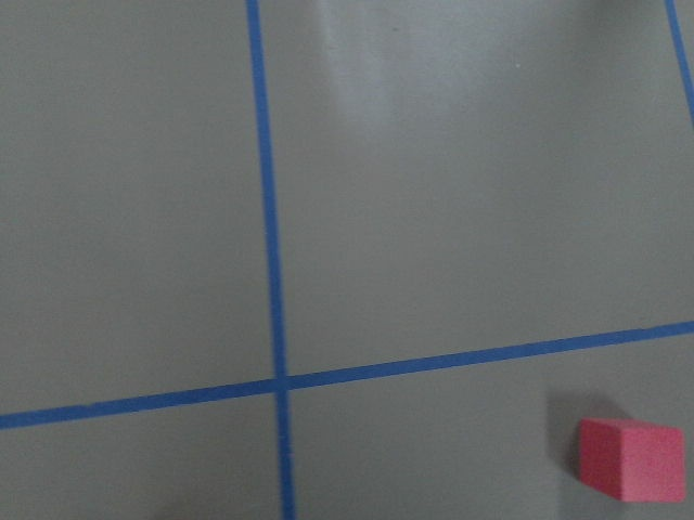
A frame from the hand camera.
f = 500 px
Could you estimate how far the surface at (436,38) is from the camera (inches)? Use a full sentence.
Looking through the camera, the surface at (436,38) is about 17.6 inches away.

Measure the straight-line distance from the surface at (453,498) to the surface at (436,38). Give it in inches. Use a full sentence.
Measured point to point, the surface at (453,498) and the surface at (436,38) are 15.2 inches apart.

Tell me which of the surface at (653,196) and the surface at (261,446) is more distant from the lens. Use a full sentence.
Of the surface at (653,196) and the surface at (261,446), the one with the larger depth is the surface at (653,196).

